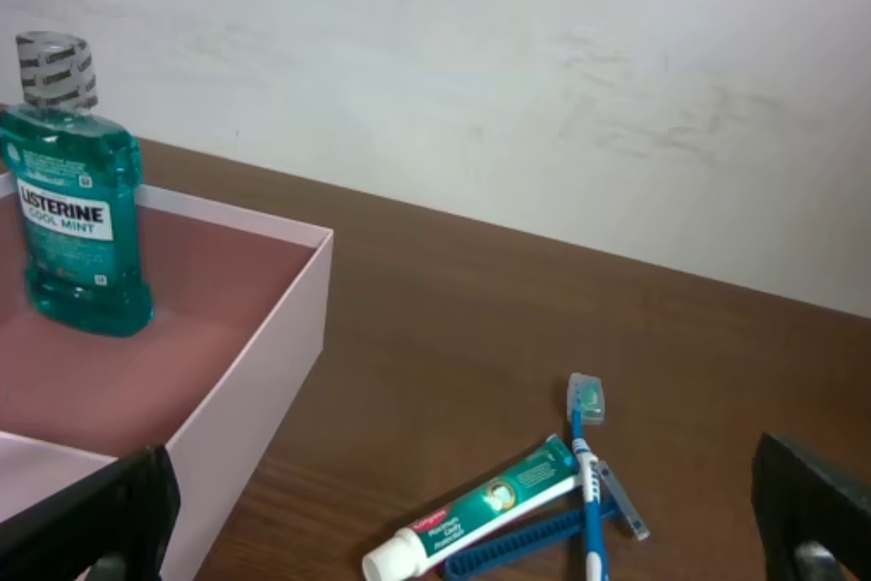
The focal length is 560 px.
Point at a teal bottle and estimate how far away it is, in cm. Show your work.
Position in the image: (67, 152)
Edges: (45, 34), (105, 334)
Apparent size = sqrt((105 - 45)^2 + (334 - 34)^2) = 306 px
Actual size: about 17.5 cm
Distance from the camera = focal length * actual size / apparent size = 560 * 17.5 / 306 = 32.0 cm
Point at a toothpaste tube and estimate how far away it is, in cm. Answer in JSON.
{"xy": [542, 478], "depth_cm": 30.7}
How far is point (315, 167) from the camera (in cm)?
64.7
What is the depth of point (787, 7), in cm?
49.5
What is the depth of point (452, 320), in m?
0.452
